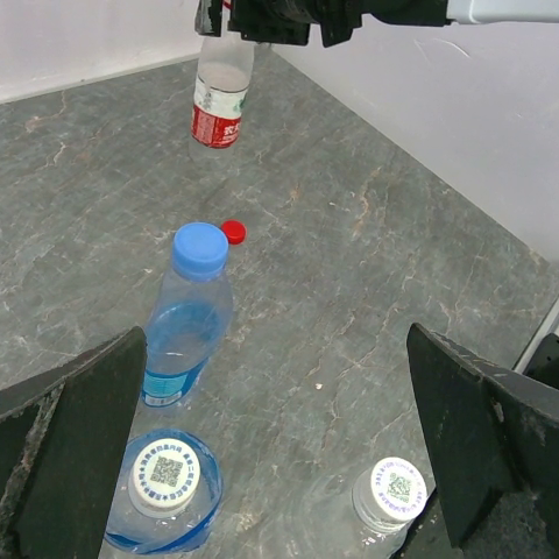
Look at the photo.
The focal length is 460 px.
Pick the one farther from the gripper's fingertips: the blue-capped bottle or the red cap at pixel (236, 233)?
The red cap
Looking across the image horizontally, which side of the white cap at pixel (164, 474) are the gripper fingers on?
Right
Using the blue-capped bottle as the anchor, which vertical direction in the image is the white cap at pixel (164, 474)? Answer up or down.
Down
If the gripper picked up the white cap at pixel (164, 474), would it bring it closer to the camera or farther from the camera to place it at the blue-capped bottle?
Farther
